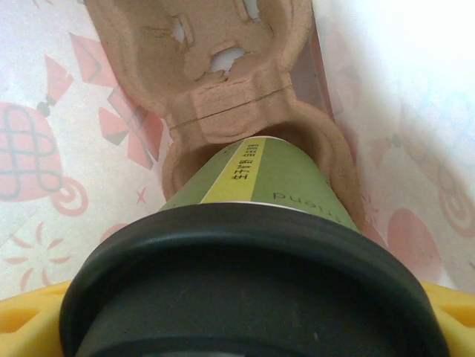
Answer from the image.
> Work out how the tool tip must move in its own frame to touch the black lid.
I'd say 0.0 inches to the right, 1.0 inches up and 0.9 inches back.
